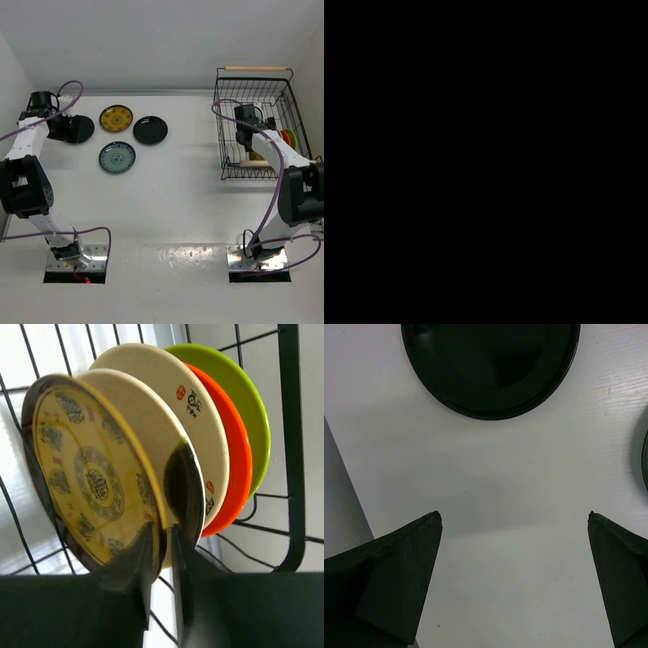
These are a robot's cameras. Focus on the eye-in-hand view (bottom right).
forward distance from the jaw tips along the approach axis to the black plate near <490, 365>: 6 inches
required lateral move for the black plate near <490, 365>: Left
